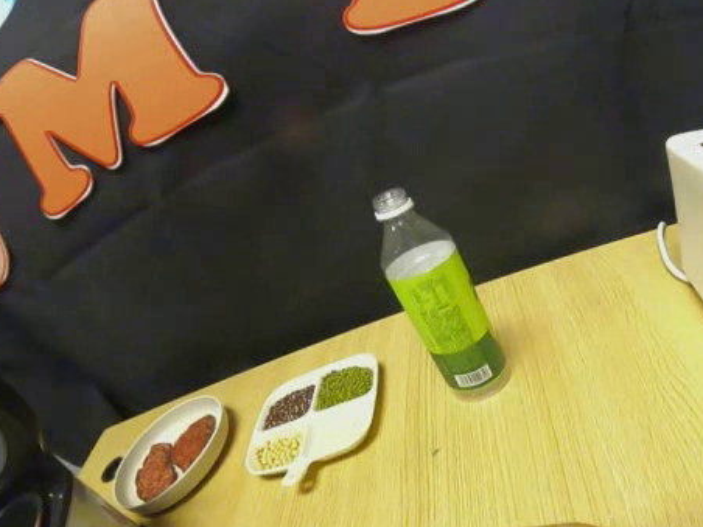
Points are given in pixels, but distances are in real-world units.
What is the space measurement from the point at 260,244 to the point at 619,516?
548 mm

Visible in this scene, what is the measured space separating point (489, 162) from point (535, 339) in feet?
0.82

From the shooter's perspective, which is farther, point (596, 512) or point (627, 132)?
point (627, 132)

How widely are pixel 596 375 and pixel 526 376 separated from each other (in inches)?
2.47

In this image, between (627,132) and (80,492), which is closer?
(80,492)

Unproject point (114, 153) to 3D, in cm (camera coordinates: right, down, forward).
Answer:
(-33.1, -18.7, 61.2)

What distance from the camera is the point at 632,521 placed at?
214 mm

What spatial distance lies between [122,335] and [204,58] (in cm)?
48.2

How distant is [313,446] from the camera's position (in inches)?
17.12

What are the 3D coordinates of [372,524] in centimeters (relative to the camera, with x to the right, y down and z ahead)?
(0.7, 21.6, 31.9)

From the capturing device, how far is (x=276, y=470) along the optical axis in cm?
42.9

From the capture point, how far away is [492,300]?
0.54m

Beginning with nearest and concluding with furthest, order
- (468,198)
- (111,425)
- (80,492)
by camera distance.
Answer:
(80,492), (468,198), (111,425)

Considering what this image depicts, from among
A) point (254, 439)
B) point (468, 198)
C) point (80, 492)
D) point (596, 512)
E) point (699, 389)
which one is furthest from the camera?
point (468, 198)

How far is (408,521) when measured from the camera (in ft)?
1.00

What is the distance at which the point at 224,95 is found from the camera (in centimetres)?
56.9

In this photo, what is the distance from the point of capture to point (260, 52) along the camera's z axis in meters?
0.54

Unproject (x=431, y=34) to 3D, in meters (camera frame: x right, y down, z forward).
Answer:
(0.068, -0.300, 0.505)

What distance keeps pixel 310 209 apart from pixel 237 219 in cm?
10.1

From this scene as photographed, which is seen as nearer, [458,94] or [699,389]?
[699,389]

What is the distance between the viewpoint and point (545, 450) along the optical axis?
30.4cm

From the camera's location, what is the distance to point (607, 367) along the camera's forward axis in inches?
13.76

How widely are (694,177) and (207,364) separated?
702mm
